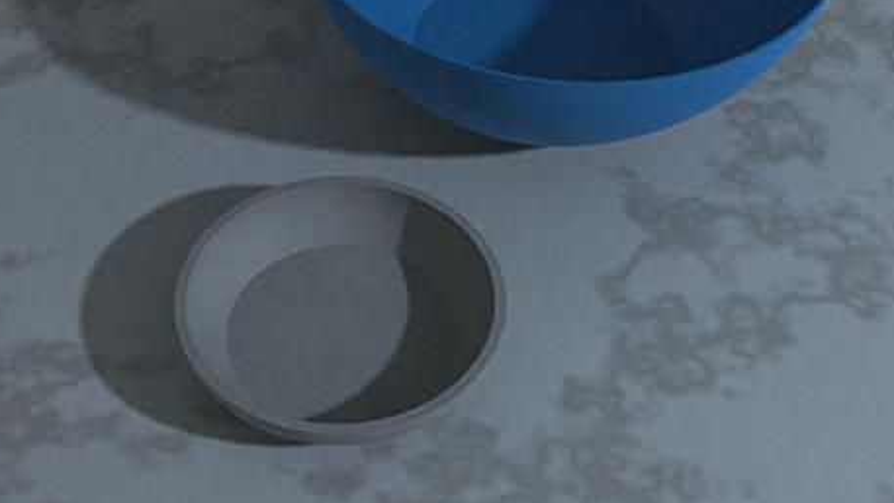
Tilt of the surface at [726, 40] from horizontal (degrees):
46
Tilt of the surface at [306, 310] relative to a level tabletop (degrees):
0
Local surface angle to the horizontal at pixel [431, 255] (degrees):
46
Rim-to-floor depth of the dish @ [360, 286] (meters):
0.016
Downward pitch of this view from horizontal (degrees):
49
